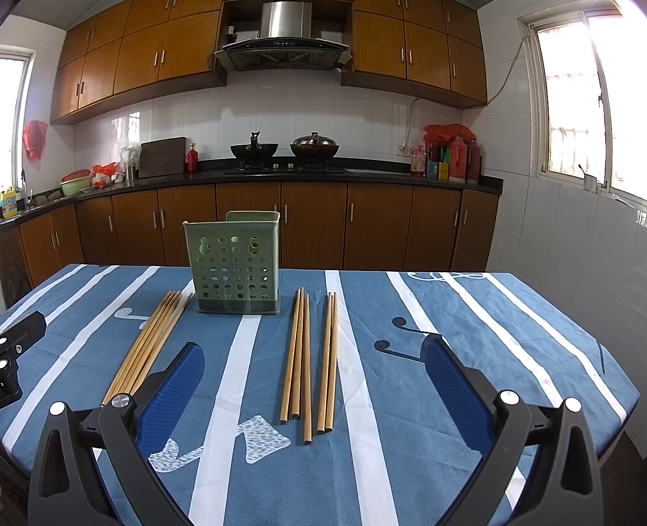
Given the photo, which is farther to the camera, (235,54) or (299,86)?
(299,86)

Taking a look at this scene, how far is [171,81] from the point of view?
1.29m

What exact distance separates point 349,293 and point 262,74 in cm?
199.1

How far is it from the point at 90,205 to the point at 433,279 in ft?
6.68

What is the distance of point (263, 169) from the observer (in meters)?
1.57

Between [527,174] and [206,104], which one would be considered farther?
[206,104]

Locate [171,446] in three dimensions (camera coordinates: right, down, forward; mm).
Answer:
(-138, 167, 169)

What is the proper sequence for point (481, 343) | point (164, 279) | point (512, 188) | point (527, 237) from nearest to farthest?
point (481, 343) → point (164, 279) → point (527, 237) → point (512, 188)

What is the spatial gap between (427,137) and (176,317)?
219.3cm

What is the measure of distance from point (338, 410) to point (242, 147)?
161.4 centimetres

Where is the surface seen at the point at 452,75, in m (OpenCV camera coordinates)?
(0.987, -1.416, 1.463)

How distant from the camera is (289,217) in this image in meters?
1.53

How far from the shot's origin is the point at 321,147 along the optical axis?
5.176 ft

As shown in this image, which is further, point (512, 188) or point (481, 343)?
point (512, 188)

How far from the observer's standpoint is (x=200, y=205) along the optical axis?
142.3cm

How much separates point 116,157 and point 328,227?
1.98 m

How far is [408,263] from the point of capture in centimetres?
174.2

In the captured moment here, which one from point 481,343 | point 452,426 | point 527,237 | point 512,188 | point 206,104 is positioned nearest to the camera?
point 452,426

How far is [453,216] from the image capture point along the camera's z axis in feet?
5.42

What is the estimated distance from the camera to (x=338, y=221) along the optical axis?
62.10 inches

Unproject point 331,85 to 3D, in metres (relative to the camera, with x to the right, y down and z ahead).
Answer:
(0.073, -1.398, 1.754)

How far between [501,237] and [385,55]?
1.54 m

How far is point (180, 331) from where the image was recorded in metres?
0.33
